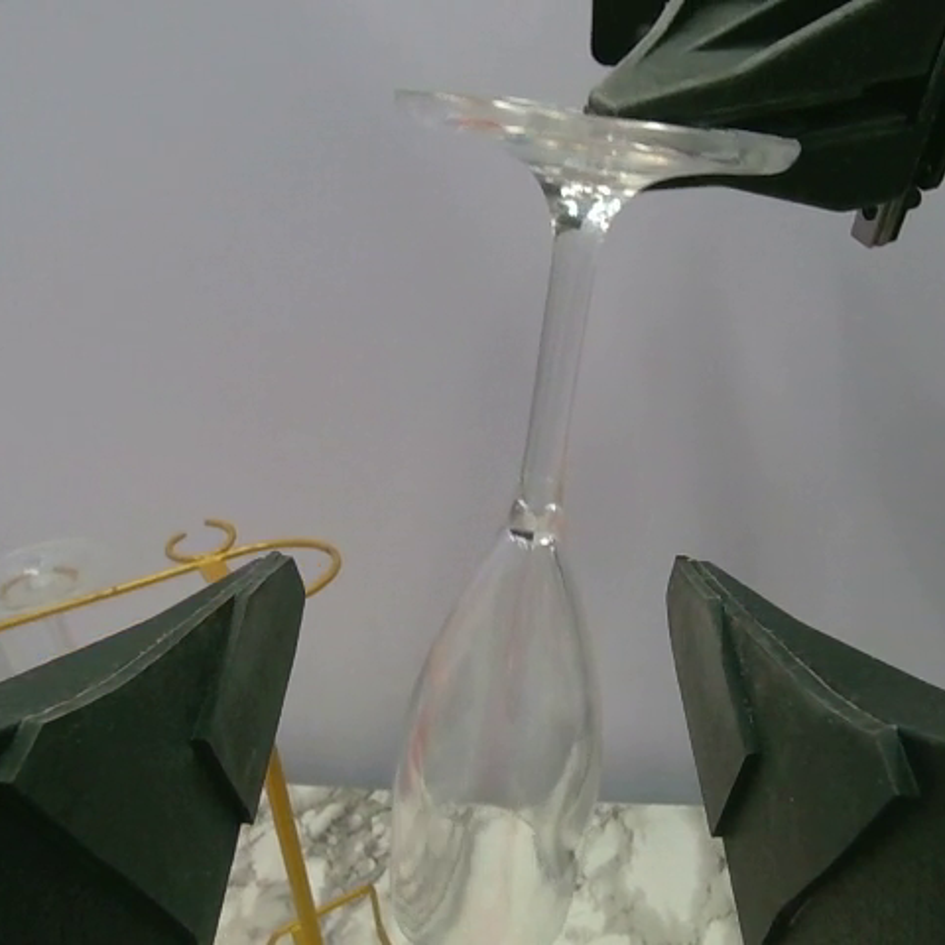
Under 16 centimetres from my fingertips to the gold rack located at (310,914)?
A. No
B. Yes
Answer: A.
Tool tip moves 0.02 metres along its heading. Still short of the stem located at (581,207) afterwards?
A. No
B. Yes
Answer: B.
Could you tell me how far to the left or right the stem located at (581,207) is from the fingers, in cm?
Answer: right: 1.7 centimetres
